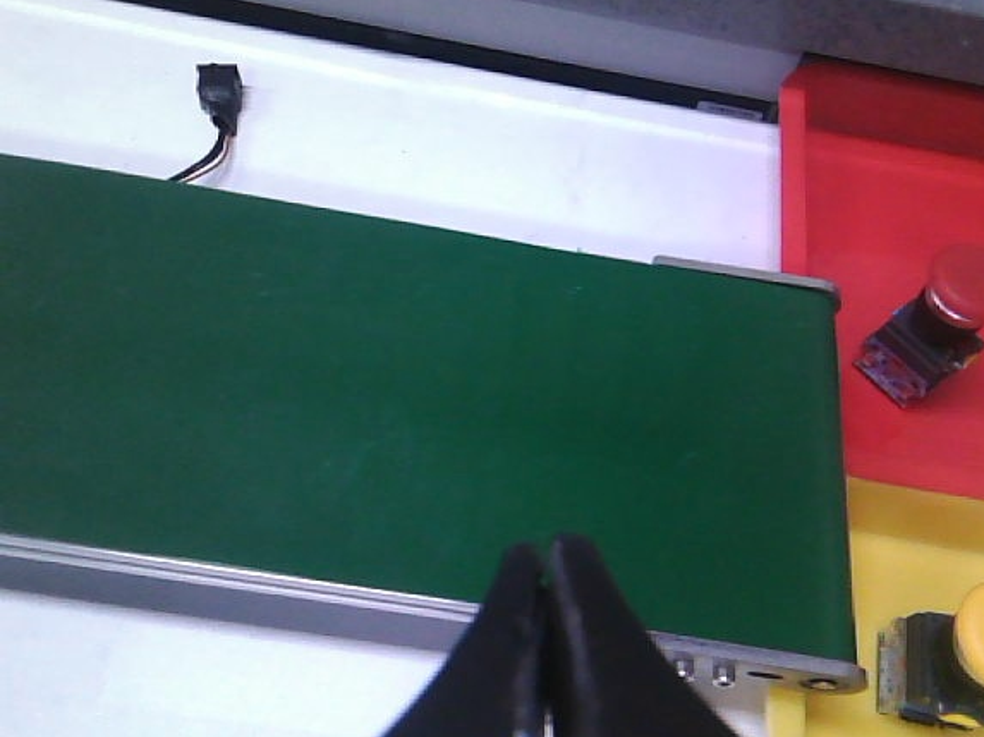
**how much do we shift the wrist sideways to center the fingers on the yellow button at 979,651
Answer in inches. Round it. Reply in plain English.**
My estimate is 5 inches right.

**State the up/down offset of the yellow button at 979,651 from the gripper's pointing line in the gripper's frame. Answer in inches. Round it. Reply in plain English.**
Target offset 4 inches down.

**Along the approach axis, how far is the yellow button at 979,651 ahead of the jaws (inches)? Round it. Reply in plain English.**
Something like 5 inches.

